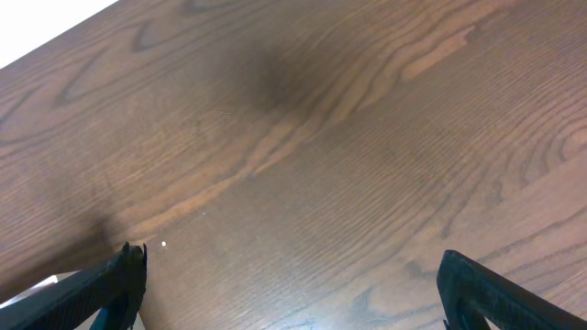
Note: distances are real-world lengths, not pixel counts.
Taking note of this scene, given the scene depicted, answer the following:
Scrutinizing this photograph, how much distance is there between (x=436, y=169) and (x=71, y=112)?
49.3 cm

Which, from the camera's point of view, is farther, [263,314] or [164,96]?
[164,96]

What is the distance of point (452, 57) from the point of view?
38.0cm

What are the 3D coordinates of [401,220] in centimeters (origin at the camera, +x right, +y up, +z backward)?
(12.7, -6.5, -34.1)

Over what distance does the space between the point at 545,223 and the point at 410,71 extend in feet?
0.760

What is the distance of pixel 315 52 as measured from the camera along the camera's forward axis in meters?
0.400

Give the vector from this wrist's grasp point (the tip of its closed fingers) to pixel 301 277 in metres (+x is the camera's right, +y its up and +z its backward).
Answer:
(0.012, -0.095, -0.244)

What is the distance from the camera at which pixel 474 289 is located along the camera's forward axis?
7.6 centimetres

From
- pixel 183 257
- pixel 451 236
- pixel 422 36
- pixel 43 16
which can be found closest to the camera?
pixel 451 236

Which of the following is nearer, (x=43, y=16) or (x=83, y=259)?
(x=83, y=259)

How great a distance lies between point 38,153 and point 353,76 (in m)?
0.443

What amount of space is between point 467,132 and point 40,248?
1.811ft

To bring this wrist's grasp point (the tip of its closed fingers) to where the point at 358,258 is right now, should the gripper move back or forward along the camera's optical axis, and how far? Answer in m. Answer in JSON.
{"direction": "forward", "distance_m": 0.242}

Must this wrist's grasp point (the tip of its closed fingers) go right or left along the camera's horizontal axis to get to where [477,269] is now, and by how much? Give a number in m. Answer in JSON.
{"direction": "right", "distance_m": 0.049}

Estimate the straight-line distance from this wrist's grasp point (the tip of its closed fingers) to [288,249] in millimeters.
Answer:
260

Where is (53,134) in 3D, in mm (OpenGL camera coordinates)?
(-331, 41, -411)

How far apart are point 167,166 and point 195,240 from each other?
0.339 ft

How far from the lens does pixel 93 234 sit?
374 millimetres

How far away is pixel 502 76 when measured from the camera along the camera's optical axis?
14.47 inches

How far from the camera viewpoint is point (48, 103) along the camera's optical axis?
424mm

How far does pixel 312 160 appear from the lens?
36.7cm

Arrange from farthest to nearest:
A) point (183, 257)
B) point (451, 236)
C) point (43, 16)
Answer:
point (43, 16)
point (183, 257)
point (451, 236)

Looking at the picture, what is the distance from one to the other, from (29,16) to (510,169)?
670 mm

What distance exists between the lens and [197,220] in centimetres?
36.4

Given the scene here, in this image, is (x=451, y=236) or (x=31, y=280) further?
(x=31, y=280)

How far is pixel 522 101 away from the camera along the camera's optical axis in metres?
0.358

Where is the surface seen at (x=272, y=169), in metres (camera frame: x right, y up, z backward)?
(-0.022, -0.007, -0.369)
